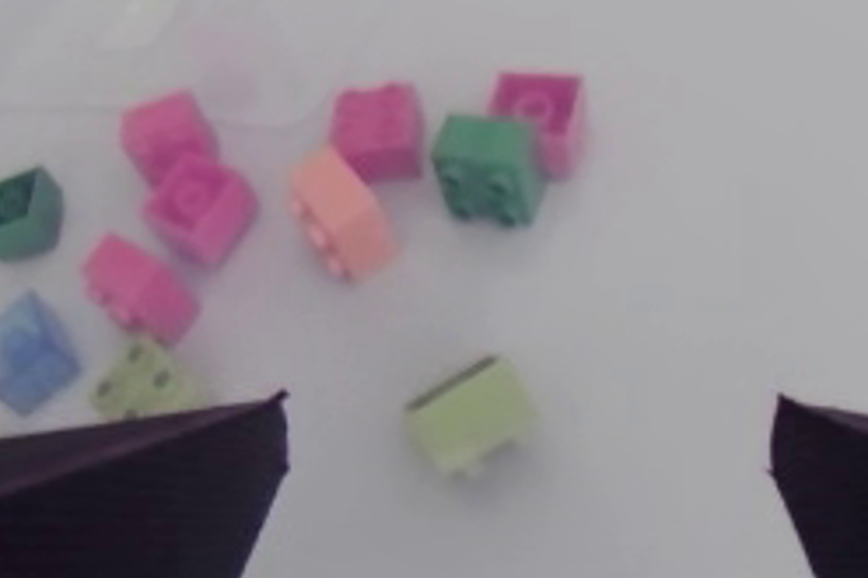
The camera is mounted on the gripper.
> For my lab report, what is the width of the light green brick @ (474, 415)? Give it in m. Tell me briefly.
The estimated width of the light green brick @ (474, 415) is 0.031 m.
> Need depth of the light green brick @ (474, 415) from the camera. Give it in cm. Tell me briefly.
In this image, the depth of the light green brick @ (474, 415) is roughly 20.0 cm.
